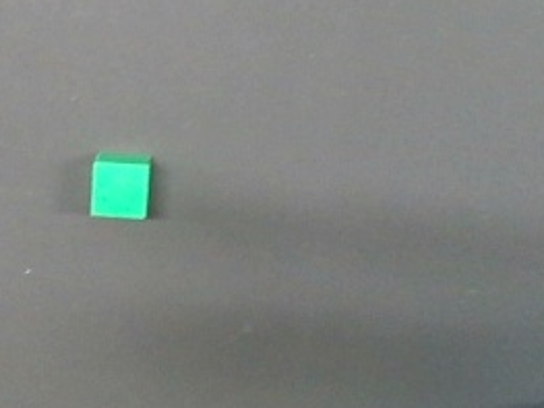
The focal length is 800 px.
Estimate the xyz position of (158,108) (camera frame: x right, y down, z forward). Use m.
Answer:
(-0.075, -0.062, 0.521)

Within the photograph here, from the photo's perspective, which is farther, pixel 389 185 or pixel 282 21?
pixel 389 185

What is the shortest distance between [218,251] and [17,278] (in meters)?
0.140

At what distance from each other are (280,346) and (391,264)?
96 millimetres

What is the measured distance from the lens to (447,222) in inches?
22.29

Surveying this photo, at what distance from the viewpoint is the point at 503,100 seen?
1.807 feet

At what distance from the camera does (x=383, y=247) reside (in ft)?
1.852

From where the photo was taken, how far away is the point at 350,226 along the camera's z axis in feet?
1.830

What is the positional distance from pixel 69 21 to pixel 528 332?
14.96 inches

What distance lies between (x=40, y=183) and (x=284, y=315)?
192 millimetres

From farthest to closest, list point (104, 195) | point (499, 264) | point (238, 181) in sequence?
point (499, 264), point (238, 181), point (104, 195)

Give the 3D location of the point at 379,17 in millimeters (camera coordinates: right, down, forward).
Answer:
(67, -118, 527)

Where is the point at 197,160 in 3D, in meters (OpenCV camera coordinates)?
(-0.050, -0.029, 0.533)

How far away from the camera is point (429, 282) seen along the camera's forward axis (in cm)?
57.5

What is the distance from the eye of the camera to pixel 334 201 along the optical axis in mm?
552

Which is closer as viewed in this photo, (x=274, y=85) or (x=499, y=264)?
(x=274, y=85)

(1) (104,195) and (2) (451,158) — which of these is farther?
(2) (451,158)

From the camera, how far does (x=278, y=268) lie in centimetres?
55.8

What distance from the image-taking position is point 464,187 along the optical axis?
0.562 m

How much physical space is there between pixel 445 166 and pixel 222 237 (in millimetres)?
155

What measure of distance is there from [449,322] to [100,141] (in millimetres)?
273

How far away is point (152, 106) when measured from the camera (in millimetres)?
520

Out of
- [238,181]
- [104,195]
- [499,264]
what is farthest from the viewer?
[499,264]
